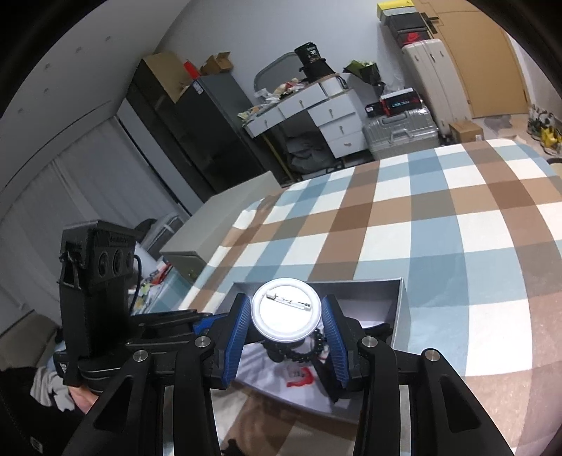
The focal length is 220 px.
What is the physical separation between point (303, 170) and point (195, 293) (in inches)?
66.24

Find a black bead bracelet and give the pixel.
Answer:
(302, 357)

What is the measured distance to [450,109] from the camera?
87.5 cm

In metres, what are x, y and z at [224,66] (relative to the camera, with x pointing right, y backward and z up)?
(-0.634, -1.566, 1.782)

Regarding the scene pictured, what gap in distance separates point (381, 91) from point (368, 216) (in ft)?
5.312

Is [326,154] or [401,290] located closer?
[401,290]

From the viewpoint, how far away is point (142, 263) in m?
1.059

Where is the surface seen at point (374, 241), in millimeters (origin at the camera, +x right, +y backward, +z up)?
(108, -255, 3)

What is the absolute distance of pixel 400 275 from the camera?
0.646 feet

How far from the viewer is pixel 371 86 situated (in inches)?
51.99

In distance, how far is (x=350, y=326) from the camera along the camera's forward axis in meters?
0.088

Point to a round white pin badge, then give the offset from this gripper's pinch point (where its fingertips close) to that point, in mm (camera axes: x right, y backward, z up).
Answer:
[285,310], offset (-2, 9, -2)

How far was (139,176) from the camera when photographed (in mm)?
2667

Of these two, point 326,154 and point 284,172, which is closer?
point 326,154

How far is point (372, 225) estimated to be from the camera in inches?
10.98

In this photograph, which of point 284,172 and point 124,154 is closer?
point 284,172

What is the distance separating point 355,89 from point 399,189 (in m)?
1.677

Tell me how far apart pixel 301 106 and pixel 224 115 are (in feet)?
2.429

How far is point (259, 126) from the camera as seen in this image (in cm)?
164.4
